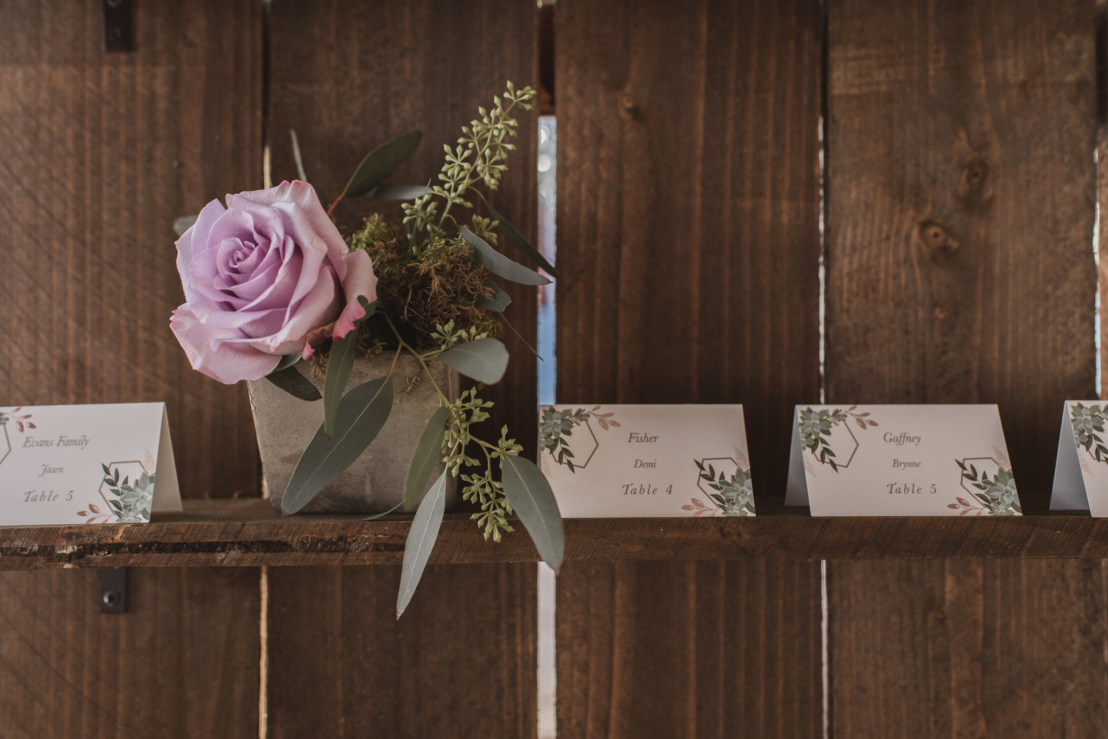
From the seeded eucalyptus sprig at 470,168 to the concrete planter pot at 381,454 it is 0.133m.
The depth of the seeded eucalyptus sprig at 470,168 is 0.327m.
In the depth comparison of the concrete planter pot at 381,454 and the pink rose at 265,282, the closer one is the pink rose.
